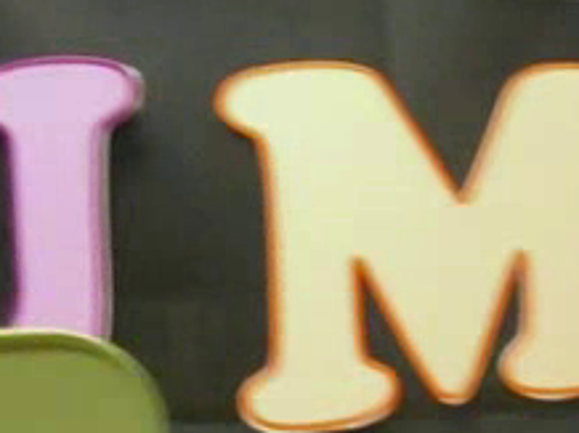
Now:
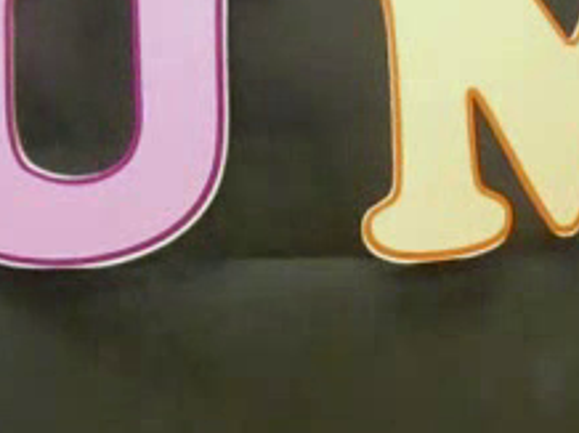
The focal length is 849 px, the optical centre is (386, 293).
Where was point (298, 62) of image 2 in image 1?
[180, 225]
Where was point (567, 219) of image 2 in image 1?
[453, 386]
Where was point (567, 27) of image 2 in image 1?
[459, 183]
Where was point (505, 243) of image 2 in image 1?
[389, 412]
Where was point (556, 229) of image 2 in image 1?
[442, 397]
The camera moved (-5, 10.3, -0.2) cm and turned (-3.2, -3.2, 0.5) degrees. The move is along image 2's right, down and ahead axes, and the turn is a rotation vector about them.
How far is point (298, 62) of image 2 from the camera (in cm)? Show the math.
In image 1: (180, 225)
Lens distortion: too large to triangulate
Depth ≈ 58.3 cm
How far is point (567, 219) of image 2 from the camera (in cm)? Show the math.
In image 1: (453, 386)
Lens distortion: too large to triangulate
Depth ≈ 63.3 cm
